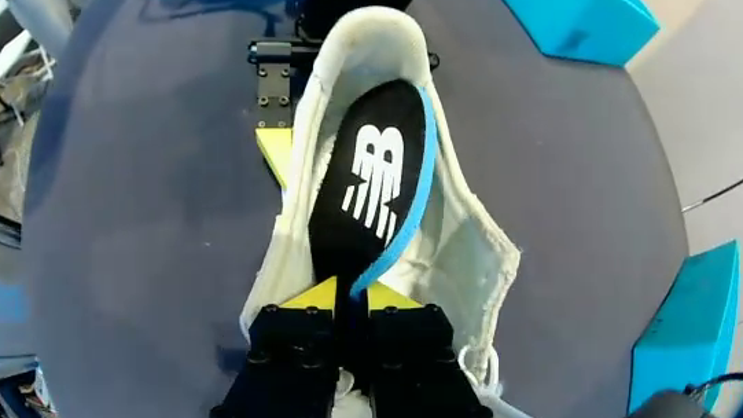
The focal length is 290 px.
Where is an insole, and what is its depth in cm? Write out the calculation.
Location: (371, 201)
Edge pixels: (345, 285), (408, 82)
Apparent size = sqrt((408 - 345)**2 + (285 - 82)**2) = 213 px
True size ~ 8.9 cm
Distance from the camera = focal length * true size / apparent size = 290 * 8.9 / 213 = 12.1 cm
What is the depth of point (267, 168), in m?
0.20
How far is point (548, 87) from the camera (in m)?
0.28
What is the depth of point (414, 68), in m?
0.12
